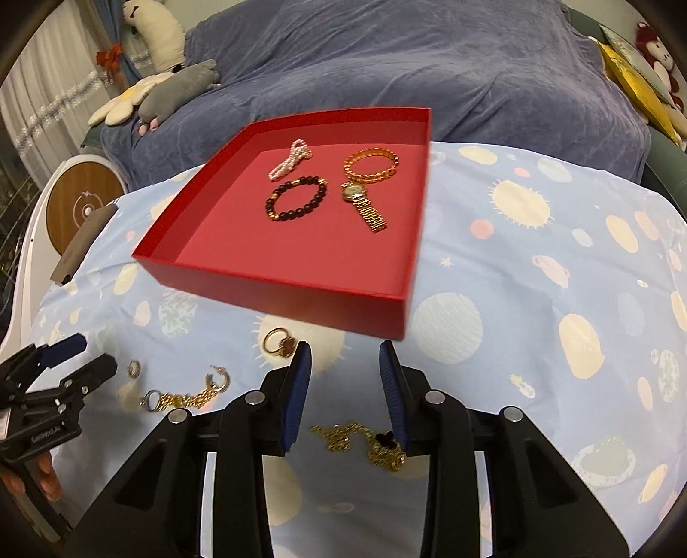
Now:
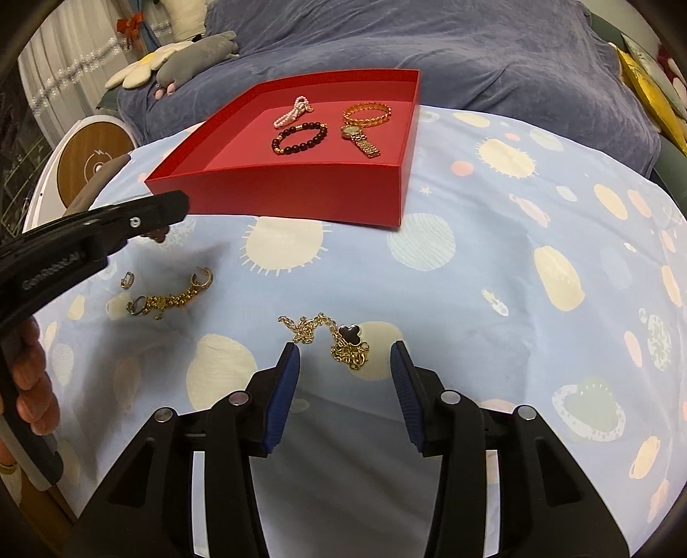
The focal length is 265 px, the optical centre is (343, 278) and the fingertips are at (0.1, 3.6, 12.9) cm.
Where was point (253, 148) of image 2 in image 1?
[247, 209]
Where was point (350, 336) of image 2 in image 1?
[385, 441]
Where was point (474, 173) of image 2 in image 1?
[495, 234]
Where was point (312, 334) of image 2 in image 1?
[348, 442]
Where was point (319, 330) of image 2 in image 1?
[355, 438]
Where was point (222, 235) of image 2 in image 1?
[230, 327]
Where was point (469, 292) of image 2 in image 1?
[498, 380]
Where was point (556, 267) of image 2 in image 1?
[579, 336]
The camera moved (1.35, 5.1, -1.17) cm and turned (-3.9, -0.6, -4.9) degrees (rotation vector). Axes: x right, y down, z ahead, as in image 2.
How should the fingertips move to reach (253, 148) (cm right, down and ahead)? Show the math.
Same point in image 1: (247, 209)
Lens distortion: too large to triangulate
Depth by eye ≈ 26.8 cm
Right of the camera ≈ -10.5 cm
Down from the camera ≈ -15.1 cm
Offset = (right, down, depth) − fingertips = (-10.5, -15.1, 26.8) − (0.1, 3.6, 12.9) = (-10.6, -18.7, 13.9) cm
Between the fingers? no
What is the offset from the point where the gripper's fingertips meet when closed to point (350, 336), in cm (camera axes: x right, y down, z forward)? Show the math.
Same point in image 1: (385, 441)
Lens distortion: too large to triangulate
Depth by eye ≈ 14.0 cm
Right of the camera = (x − centre x) × depth / focal length = (350 − 343) × 14.0 / 265 = 0.4 cm
Down from the camera = (y − centre y) × depth / focal length = (336 − 278) × 14.0 / 265 = 3.1 cm
Offset = (right, down, depth) − fingertips = (0.4, 3.1, 14.0) − (0.1, 3.6, 12.9) = (0.3, -0.5, 1.1) cm
Between the fingers? maybe
